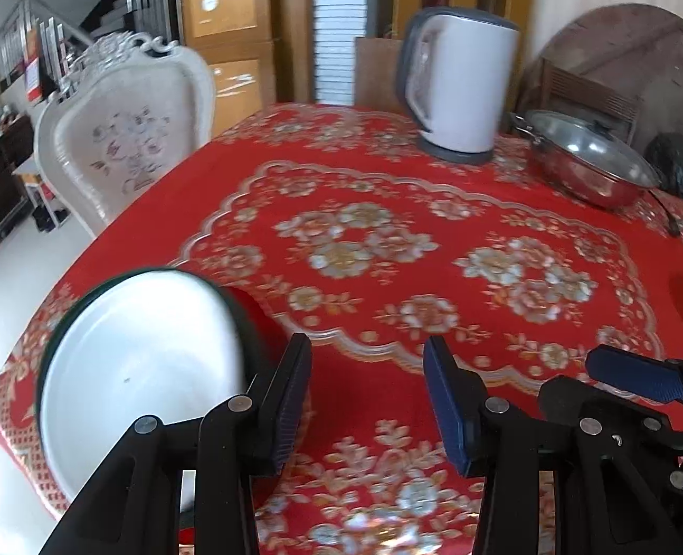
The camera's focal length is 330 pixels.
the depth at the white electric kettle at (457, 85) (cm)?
39.0 centimeters
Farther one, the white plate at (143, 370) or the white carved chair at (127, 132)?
The white carved chair
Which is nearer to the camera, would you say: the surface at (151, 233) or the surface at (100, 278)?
The surface at (100, 278)
